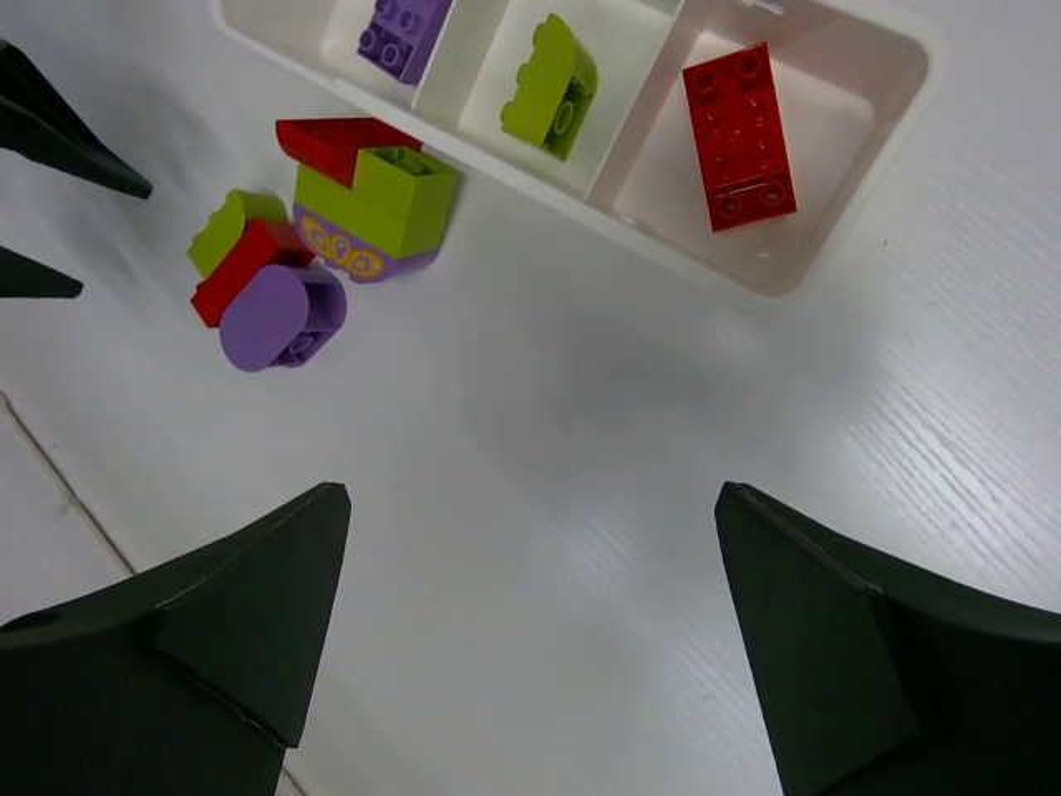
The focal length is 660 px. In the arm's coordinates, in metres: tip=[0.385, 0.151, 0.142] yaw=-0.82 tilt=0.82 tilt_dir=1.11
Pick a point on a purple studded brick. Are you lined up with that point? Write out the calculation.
Purple studded brick: at (289, 310)
Where the gripper would land if lowered vertically: (653, 422)
Offset right in the image ≈ -0.175 m
Offset up in the image ≈ 0.051 m
Image right, in the arm's axes = (cos(yaw), sin(yaw)) = (cos(-0.82), sin(-0.82)) = (0.682, -0.731)
Image up, in the arm's axes = (-sin(yaw), cos(yaw)) = (0.731, 0.682)
Move = offset right × image right + offset up × image up = -0.175 × (0.682, -0.731) + 0.051 × (0.731, 0.682) = (-0.082, 0.163) m
New position = tip + move = (0.385, 0.151) + (-0.082, 0.163) = (0.303, 0.314) m
Length of the move = √((-0.082)² + 0.163²) = 0.182 m
Lined up (within 0.02 m)? 0.182 ≥ 0.02, so no
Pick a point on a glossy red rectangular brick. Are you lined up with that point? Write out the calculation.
Glossy red rectangular brick: at (735, 111)
Where the gripper would land if lowered vertically: (653, 422)
Offset right in the image ≈ 0.034 m
Offset up in the image ≈ 0.123 m
Image right, in the arm's axes = (cos(yaw), sin(yaw)) = (cos(-0.82), sin(-0.82)) = (0.682, -0.731)
Image up, in the arm's axes = (-sin(yaw), cos(yaw)) = (0.731, 0.682)
Move = offset right × image right + offset up × image up = 0.034 × (0.682, -0.731) + 0.123 × (0.731, 0.682) = (0.113, 0.059) m
New position = tip + move = (0.385, 0.151) + (0.113, 0.059) = (0.498, 0.210) m
Length of the move = √(0.113² + 0.059²) = 0.127 m
Lined up (within 0.02 m)? 0.127 ≥ 0.02, so no
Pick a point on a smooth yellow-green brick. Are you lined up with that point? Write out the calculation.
Smooth yellow-green brick: at (244, 206)
Where the gripper would land if lowered vertically: (653, 422)
Offset right in the image ≈ -0.201 m
Offset up in the image ≈ 0.104 m
Image right, in the arm's axes = (cos(yaw), sin(yaw)) = (cos(-0.82), sin(-0.82)) = (0.682, -0.731)
Image up, in the arm's axes = (-sin(yaw), cos(yaw)) = (0.731, 0.682)
Move = offset right × image right + offset up × image up = -0.201 × (0.682, -0.731) + 0.104 × (0.731, 0.682) = (-0.061, 0.218) m
New position = tip + move = (0.385, 0.151) + (-0.061, 0.218) = (0.324, 0.369) m
Length of the move = √((-0.061)² + 0.218²) = 0.226 m
Lined up (within 0.02 m)? 0.226 ≥ 0.02, so no
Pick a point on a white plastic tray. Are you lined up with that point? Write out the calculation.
White plastic tray: at (856, 65)
Where the gripper would land if lowered vertically: (653, 422)
Offset right in the image ≈ 0.075 m
Offset up in the image ≈ 0.134 m
Image right, in the arm's axes = (cos(yaw), sin(yaw)) = (cos(-0.82), sin(-0.82)) = (0.682, -0.731)
Image up, in the arm's axes = (-sin(yaw), cos(yaw)) = (0.731, 0.682)
Move = offset right × image right + offset up × image up = 0.075 × (0.682, -0.731) + 0.134 × (0.731, 0.682) = (0.149, 0.037) m
New position = tip + move = (0.385, 0.151) + (0.149, 0.037) = (0.534, 0.188) m
Length of the move = √(0.149² + 0.037²) = 0.154 m
Lined up (within 0.02 m)? 0.154 ≥ 0.02, so no
